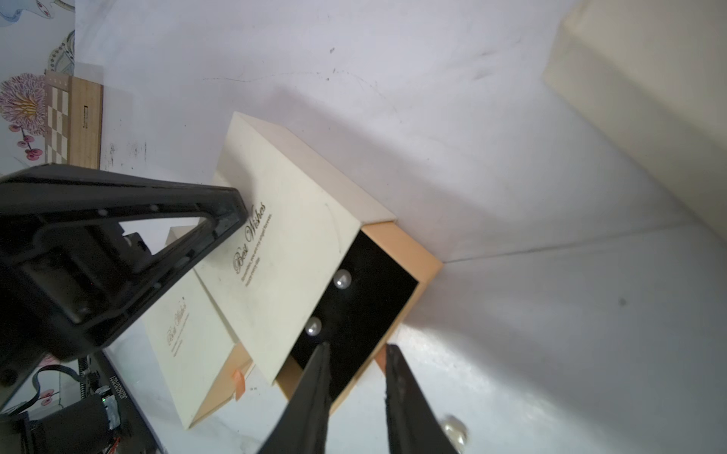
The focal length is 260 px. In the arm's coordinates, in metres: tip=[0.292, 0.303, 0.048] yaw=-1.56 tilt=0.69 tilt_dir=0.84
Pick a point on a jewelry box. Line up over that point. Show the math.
Jewelry box: at (283, 236)
Where the gripper would land: (395, 328)
Offset right in the image ≈ -0.040 m
Offset up in the image ≈ 0.042 m
Image right, in the arm's axes = (cos(yaw), sin(yaw)) = (cos(-1.56), sin(-1.56)) = (0.011, -1.000)
Image up, in the arm's axes = (-sin(yaw), cos(yaw)) = (1.000, 0.011)
Move = offset right × image right + offset up × image up = -0.040 × (0.011, -1.000) + 0.042 × (1.000, 0.011) = (0.042, 0.040) m
Goal = tip + move = (0.292, 0.303) + (0.042, 0.040) = (0.334, 0.343) m
Length of the move = √(0.042² + 0.040²) = 0.058 m
Already lined up (within 0.02 m)? 0.058 ≥ 0.02, so no
